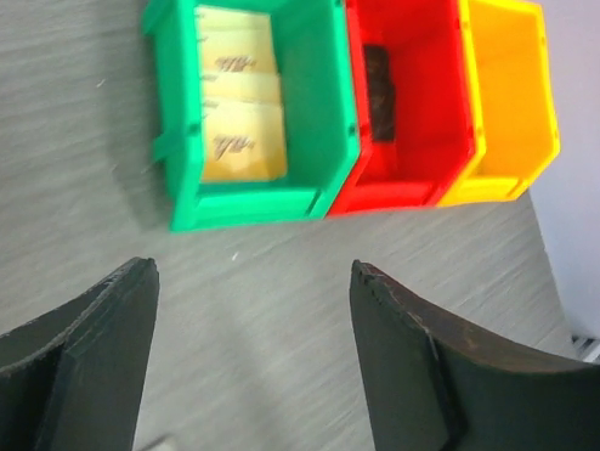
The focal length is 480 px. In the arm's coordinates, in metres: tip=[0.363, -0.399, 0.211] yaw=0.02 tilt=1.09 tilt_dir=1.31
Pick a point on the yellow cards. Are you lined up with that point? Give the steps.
Yellow cards: at (239, 107)
Where the gripper would land if lowered straight down: (117, 277)
Error right in the picture ≈ 0.082 m
Error up in the picture ≈ 0.127 m
Picture right, in the arm's axes = (cos(yaw), sin(yaw)) = (cos(0.02), sin(0.02)) = (1.000, 0.020)
Picture up, in the arm's axes = (-sin(yaw), cos(yaw)) = (-0.020, 1.000)
Move = error right × picture right + error up × picture up = 0.082 × (1.000, 0.020) + 0.127 × (-0.020, 1.000) = (0.079, 0.129) m
Target = tip + move = (0.363, -0.399) + (0.079, 0.129) = (0.442, -0.270) m
Length of the move = √(0.079² + 0.129²) = 0.151 m
Lined up (within 0.02 m)? 0.151 ≥ 0.02, so no
